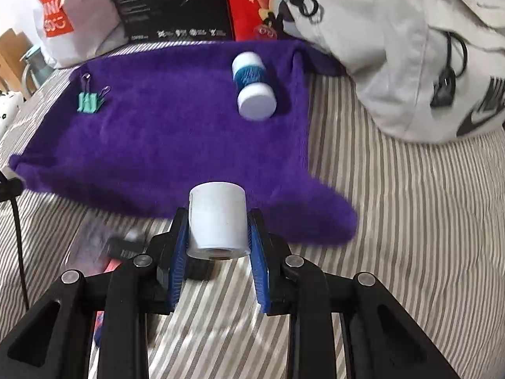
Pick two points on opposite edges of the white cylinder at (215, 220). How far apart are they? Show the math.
True size ≈ 2.6 cm
Edge pixels: (188, 220), (247, 220)
Size in pixels = 247 − 188 = 59 px
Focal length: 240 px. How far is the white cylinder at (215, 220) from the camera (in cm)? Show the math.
Depth = focal length × true size ÷ size in pixels = 240 × 2.6 ÷ 59 = 10.6 cm
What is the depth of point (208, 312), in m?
0.15
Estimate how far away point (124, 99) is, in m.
0.30
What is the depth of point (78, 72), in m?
0.33
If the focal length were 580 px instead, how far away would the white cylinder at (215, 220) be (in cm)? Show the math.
Depth = focal length × true size ÷ size in pixels = 580 × 2.6 ÷ 59 = 25.6 cm
